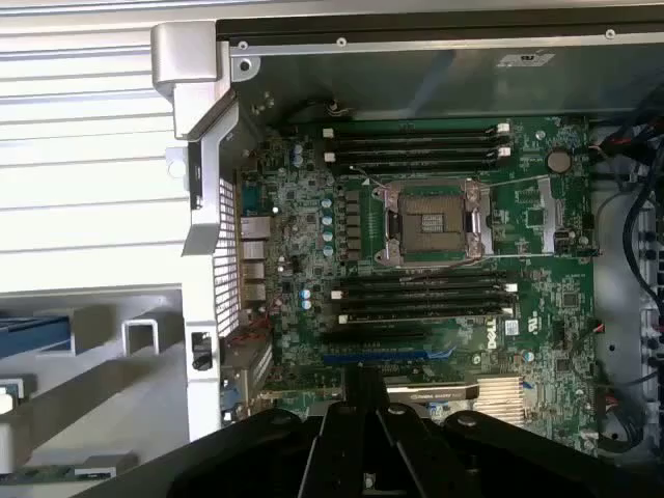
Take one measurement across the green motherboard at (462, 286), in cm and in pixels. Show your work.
Actual size ≈ 29.0 cm
Opposite edges: (265, 291), (593, 284)
Apparent size = sqrt((593 - 265)^2 + (291 - 284)^2) = 328 px
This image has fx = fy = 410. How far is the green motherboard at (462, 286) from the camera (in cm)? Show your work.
Distance = focal length * actual size / apparent size = 410 * 29.0 / 328 = 36.2 cm
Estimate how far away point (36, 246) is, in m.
0.375
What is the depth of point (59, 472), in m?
0.364
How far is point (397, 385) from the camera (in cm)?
29.3
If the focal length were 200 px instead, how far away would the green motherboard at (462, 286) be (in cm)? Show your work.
Distance = focal length * actual size / apparent size = 200 * 29.0 / 328 = 17.7 cm
